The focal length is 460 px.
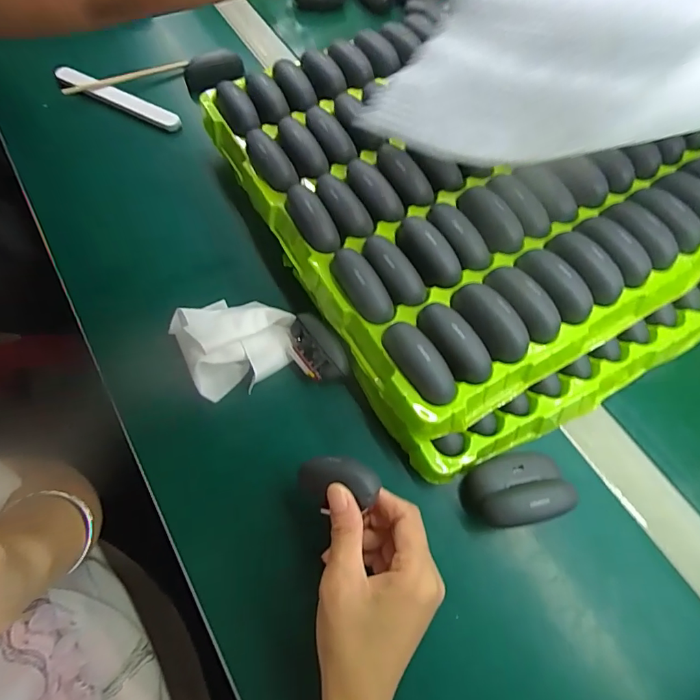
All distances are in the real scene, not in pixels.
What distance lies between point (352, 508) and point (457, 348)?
127mm

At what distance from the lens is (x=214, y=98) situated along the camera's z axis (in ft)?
1.50

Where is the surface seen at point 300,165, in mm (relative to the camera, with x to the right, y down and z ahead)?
(-44, -164, 407)

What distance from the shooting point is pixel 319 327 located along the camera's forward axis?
15.07 inches

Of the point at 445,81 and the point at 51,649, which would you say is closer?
the point at 51,649

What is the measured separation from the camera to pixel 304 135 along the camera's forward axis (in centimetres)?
40.9

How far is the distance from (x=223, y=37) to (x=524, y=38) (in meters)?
0.41

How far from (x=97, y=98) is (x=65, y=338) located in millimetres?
431

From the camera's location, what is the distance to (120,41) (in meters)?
0.58

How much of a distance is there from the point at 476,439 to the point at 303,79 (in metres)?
0.36

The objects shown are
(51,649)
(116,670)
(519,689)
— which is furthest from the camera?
(116,670)

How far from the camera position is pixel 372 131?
14.95 inches

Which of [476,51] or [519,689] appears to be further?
[476,51]

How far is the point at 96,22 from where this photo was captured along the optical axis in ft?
0.90

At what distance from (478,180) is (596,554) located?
31.3 cm

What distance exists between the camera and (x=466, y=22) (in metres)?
0.39

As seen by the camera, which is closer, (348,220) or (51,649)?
(51,649)

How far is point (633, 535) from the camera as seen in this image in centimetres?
34.0

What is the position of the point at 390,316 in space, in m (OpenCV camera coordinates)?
(0.030, -0.025, 0.342)

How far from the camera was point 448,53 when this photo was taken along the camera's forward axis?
1.263 ft

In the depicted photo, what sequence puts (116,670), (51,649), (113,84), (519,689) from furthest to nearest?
(113,84) > (116,670) > (519,689) > (51,649)

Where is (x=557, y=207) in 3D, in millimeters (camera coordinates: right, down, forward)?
(170, -117, 377)

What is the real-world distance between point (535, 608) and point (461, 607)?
52 mm
